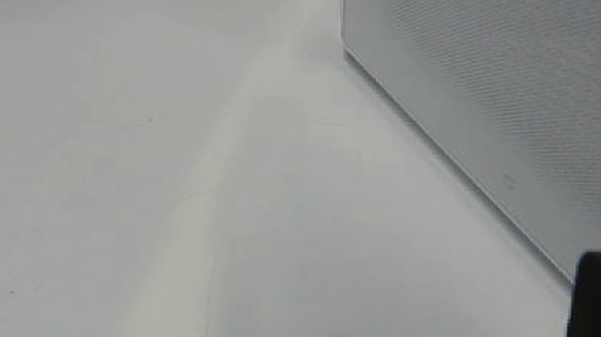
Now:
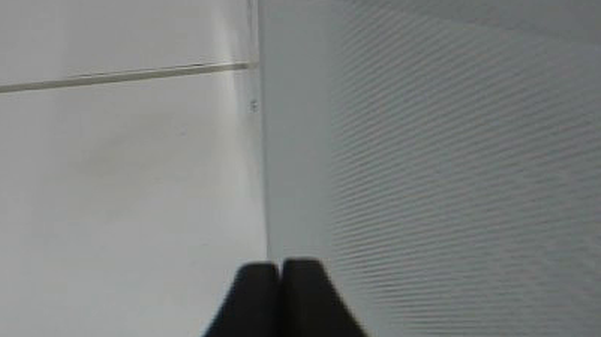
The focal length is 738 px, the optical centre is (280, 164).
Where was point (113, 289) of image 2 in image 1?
[228, 48]
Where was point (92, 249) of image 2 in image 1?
[213, 22]
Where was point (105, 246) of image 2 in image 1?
[223, 21]
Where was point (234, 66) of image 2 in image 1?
out of view
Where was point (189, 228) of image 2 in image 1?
[283, 13]
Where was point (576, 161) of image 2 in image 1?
out of view
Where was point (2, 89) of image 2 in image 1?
out of view
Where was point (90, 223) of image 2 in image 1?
[212, 5]
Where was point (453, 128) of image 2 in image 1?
out of view
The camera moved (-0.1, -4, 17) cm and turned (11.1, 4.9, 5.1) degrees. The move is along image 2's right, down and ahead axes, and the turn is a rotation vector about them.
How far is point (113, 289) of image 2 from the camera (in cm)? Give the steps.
Match in image 1: (228, 48)
Lens distortion: small
Without the rotation = (228, 48) rotated by (-11.1, -4.9, -5.1) degrees = (161, 199)
Parallax in y = 199 - 289 = -90 px
Pixels from centre = 199 - 164 = 35 px
Depth = (focal length * move down - pixels from centre * move ahead) / parallax = (738 * (-4) - 35 * 17) / (-90) = (-2952 - 595) / (-90) = -3547 / (-90) = 39.4 cm
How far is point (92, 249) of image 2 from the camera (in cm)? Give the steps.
Match in image 1: (213, 22)
Lens distortion: small
Without the rotation = (213, 22) rotated by (-11.1, -4.9, -5.1) degrees = (144, 175)
Parallax in y = 175 - 249 = -74 px
Pixels from centre = 175 - 164 = 11 px
Depth = (focal length * move down - pixels from centre * move ahead) / parallax = (738 * (-4) - 11 * 17) / (-74) = (-2952 - 187) / (-74) = -3139 / (-74) = 42.4 cm
